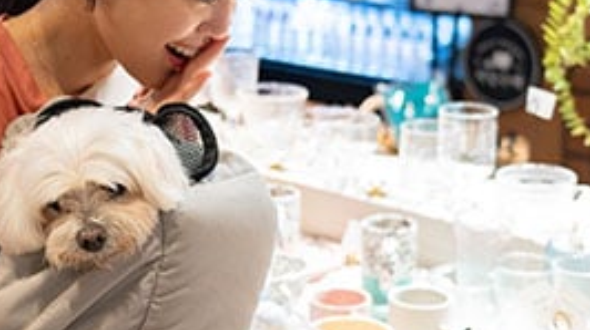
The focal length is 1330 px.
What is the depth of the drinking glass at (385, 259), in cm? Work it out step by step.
Endpoints: (384, 213), (383, 306)
Physical size: about 16.3 cm
Apparent size = sqrt((384 - 383)^2 + (306 - 213)^2) = 93 px
Depth = focal length * physical size / apparent size = 1330 * 16.3 / 93 = 233.1 cm
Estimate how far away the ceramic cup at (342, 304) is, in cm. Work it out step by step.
Endpoints: (309, 305), (368, 298)
Physical size: about 9.9 cm
Apparent size = sqrt((368 - 309)^2 + (305 - 298)^2) = 59 px
Depth = focal length * physical size / apparent size = 1330 * 9.9 / 59 = 223.2 cm
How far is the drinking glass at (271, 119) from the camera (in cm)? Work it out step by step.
Endpoints: (273, 82), (273, 164)
Physical size: about 18.2 cm
Apparent size = 164 - 82 = 82 px
Depth = focal length * physical size / apparent size = 1330 * 18.2 / 82 = 295.2 cm
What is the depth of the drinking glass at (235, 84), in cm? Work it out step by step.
Endpoints: (247, 49), (223, 117)
Physical size: about 16.6 cm
Apparent size = sqrt((247 - 223)^2 + (117 - 49)^2) = 72 px
Depth = focal length * physical size / apparent size = 1330 * 16.6 / 72 = 306.6 cm
